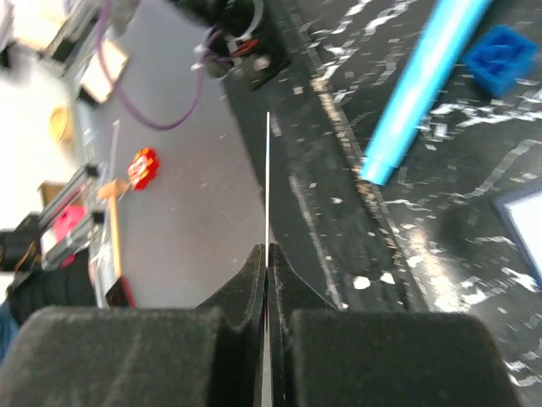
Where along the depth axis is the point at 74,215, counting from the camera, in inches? Roughly 29.4 in from the viewpoint.
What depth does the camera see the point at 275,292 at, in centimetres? Maybe 8.9 cm.
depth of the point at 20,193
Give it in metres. 2.078 m.
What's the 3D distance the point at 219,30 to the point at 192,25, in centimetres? They're about 14.2 cm apart.
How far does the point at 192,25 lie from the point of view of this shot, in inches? Approximately 21.4 in.
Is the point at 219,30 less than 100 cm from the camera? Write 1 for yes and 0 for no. 1
